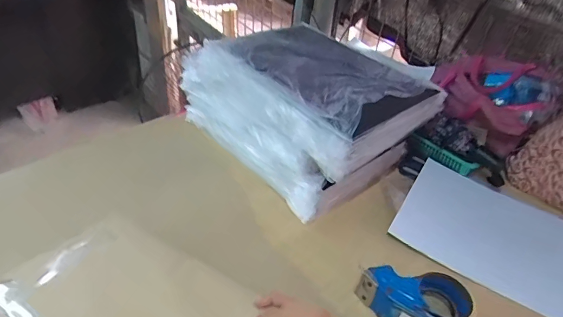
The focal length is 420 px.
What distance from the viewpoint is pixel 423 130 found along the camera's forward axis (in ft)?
3.076

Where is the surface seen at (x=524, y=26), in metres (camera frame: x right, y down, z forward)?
(0.621, -0.337, 1.062)

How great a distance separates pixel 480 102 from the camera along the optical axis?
3.020 ft

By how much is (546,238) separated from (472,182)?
8.03 inches

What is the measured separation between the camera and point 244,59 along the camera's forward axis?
2.561 ft

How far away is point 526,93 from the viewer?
97.3cm

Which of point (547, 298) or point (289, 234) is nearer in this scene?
point (289, 234)

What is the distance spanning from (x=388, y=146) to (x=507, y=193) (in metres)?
0.322

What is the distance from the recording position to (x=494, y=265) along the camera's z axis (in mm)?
1021

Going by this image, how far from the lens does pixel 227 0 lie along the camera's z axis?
1.780m

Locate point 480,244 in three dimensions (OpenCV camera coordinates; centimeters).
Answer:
(48.8, 21.0, 101.3)

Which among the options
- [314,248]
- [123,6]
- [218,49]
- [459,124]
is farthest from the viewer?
[123,6]

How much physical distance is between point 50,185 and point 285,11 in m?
0.942

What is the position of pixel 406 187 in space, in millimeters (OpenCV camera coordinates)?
(275, 64, 916)

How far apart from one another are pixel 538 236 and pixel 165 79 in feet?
7.076

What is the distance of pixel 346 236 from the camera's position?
72.7 centimetres

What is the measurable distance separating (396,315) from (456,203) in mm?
472

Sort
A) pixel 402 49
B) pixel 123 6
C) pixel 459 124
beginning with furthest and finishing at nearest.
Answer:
pixel 123 6
pixel 402 49
pixel 459 124

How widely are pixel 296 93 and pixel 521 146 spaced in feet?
1.812

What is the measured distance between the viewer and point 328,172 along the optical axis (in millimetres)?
703

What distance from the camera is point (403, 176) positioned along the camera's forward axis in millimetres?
938

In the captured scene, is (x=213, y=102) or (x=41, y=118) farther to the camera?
(x=41, y=118)

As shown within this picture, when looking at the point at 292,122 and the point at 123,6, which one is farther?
the point at 123,6
